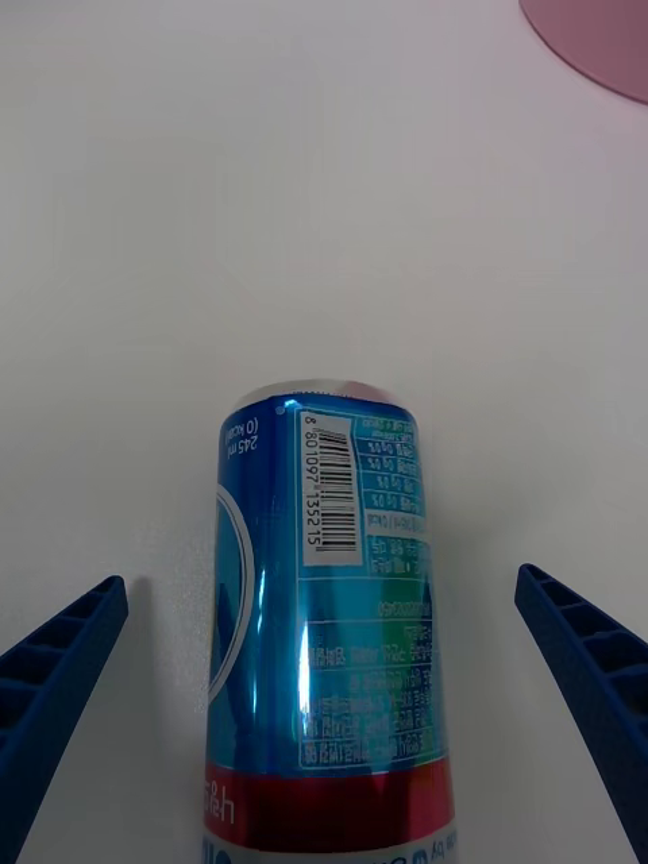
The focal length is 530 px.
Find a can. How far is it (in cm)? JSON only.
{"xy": [327, 704], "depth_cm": 9.7}
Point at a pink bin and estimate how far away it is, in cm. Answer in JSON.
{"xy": [610, 43], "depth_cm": 23.1}
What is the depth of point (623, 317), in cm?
19.6
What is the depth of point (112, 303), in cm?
18.1
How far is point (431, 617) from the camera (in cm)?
11.5
